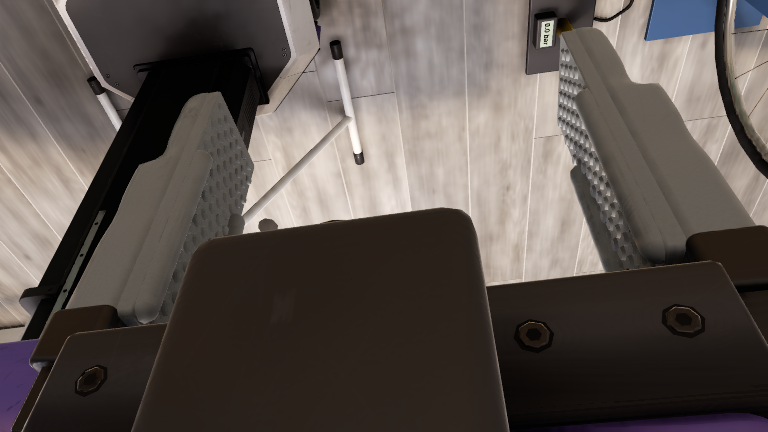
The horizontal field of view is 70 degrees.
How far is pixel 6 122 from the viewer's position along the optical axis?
1.471 m

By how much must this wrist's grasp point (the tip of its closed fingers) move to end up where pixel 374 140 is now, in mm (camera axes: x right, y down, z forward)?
(-30, -186, 1416)

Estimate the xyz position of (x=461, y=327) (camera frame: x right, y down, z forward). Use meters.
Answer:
(0.007, 0.009, 0.046)

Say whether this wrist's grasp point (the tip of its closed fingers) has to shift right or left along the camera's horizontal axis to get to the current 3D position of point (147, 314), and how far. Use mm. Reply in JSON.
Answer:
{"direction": "left", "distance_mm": 46}

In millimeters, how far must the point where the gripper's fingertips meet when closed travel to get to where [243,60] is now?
1016

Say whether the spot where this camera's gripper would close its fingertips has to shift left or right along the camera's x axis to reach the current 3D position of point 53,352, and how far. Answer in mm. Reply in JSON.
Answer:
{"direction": "left", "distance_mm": 58}

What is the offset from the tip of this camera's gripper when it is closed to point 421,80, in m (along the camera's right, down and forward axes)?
(0.097, -0.328, 1.287)

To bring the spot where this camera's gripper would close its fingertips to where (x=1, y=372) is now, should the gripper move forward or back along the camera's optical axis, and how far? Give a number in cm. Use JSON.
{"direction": "forward", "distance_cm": 22.5}

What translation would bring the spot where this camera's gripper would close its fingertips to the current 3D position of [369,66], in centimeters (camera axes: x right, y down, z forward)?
(-4.0, -35.5, 125.2)

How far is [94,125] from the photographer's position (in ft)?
4.891

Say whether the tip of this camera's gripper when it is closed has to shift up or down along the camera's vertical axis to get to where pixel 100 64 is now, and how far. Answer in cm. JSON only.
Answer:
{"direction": "up", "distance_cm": 27.5}

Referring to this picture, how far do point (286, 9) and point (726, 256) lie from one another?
1.072 meters

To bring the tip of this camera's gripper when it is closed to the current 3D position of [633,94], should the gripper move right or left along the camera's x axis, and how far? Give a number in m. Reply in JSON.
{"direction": "right", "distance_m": 0.050}

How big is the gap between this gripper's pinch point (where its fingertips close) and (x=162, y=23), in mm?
1048

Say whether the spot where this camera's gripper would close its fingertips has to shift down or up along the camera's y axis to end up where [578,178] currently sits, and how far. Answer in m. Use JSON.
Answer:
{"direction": "down", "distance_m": 0.022}

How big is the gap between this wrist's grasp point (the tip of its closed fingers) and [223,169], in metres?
0.050

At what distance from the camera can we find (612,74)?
0.121 m

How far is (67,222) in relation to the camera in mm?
1737

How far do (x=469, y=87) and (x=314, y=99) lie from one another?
0.419 metres

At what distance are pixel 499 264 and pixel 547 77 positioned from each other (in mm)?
762
